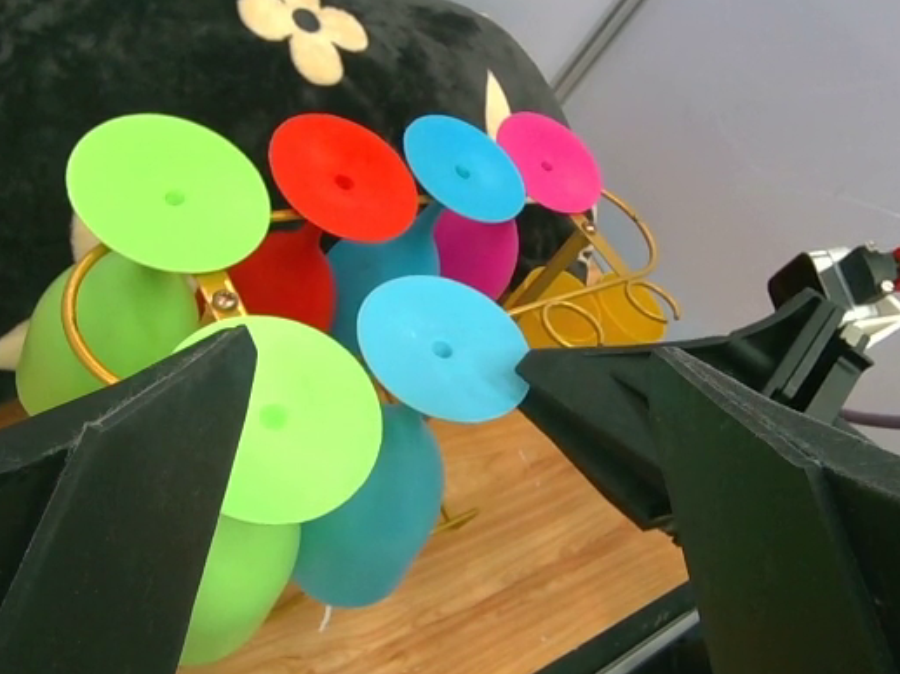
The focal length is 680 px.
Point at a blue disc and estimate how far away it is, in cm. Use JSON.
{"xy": [462, 168], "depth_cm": 37.1}
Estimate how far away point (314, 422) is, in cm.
22.5
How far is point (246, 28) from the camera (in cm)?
50.5
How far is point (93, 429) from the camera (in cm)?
8.9
